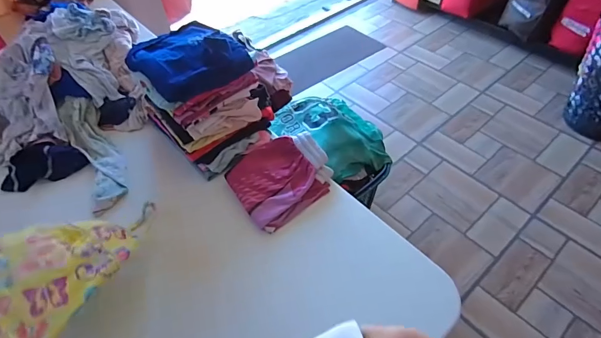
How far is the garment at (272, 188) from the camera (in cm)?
77.5
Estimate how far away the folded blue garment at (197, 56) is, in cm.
76.7
